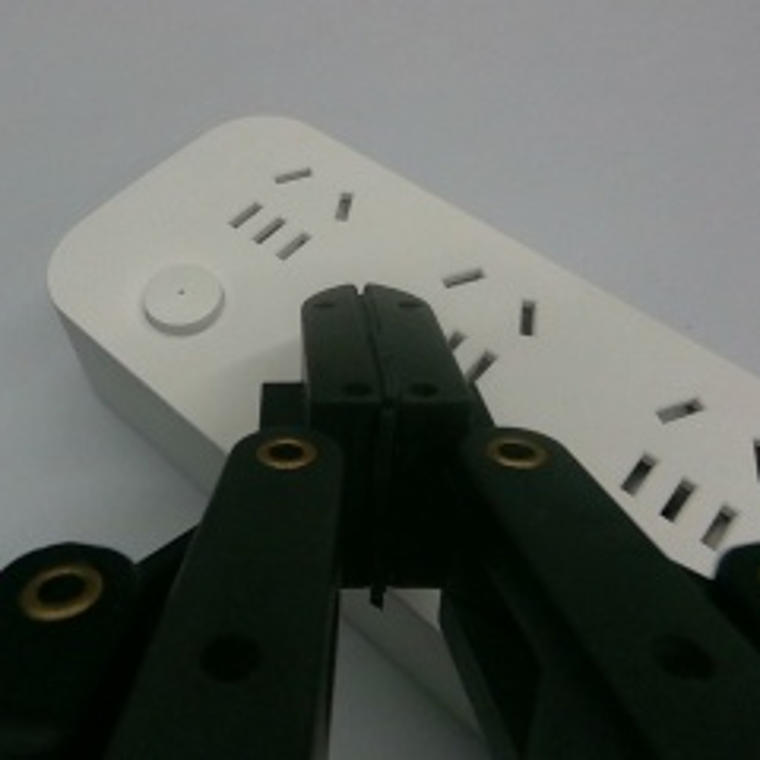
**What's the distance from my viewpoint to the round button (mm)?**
122 millimetres

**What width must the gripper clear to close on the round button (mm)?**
14 millimetres

